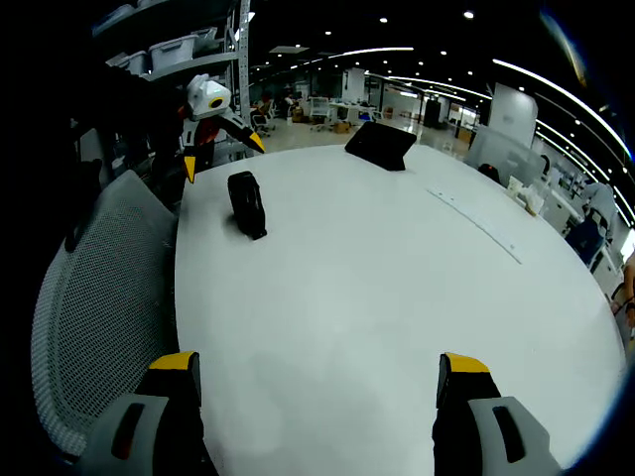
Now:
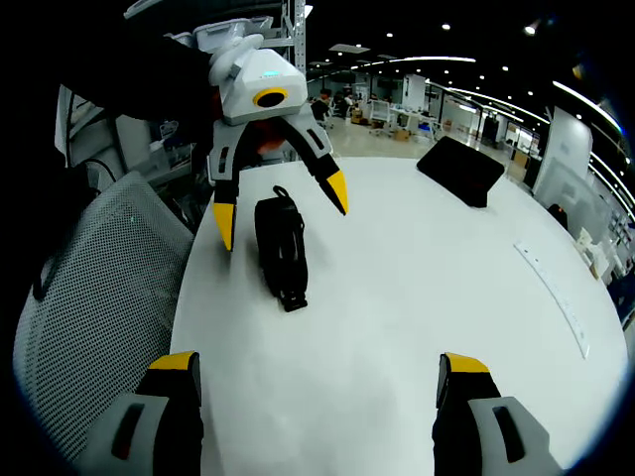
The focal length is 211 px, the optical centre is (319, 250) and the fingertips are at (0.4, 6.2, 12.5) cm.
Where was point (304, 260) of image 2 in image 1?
[261, 207]
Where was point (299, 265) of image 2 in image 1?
[259, 210]
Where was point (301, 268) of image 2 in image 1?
[260, 212]
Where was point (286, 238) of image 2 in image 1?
[250, 188]
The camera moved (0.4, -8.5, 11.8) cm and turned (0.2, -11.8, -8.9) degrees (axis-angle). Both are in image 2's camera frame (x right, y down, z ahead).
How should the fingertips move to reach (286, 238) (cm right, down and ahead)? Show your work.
In image 1: (250, 188)
Lens distortion: too large to triangulate
Estimated depth: about 19.6 cm
Right of the camera = (x - centre x) * depth / focal length = (286 - 319) * 19.6 / 211 = -3.1 cm
Down from the camera = (y - centre y) * depth / focal length = (238 - 250) * 19.6 / 211 = -1.1 cm
Offset = (right, down, depth) - fingertips = (-3.1, -1.1, 19.6) - (0.4, 6.2, 12.5) = (-3.5, -7.3, 7.1) cm
Would closing now pinch that exact spot? no
